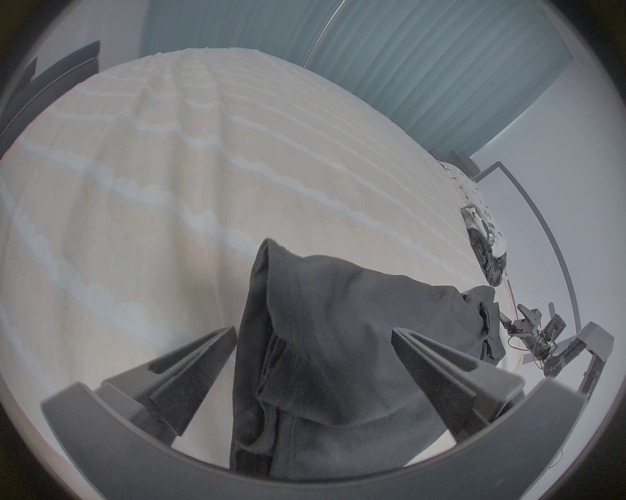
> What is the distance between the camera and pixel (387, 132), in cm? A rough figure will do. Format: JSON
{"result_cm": 53}
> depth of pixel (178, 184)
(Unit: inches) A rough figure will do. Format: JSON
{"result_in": 4}
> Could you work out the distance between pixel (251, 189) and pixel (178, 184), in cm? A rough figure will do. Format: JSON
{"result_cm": 6}
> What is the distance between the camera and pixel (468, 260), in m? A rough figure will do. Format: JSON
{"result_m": 0.35}
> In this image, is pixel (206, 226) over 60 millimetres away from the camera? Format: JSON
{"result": true}
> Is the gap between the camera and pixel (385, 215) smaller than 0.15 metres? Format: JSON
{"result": false}
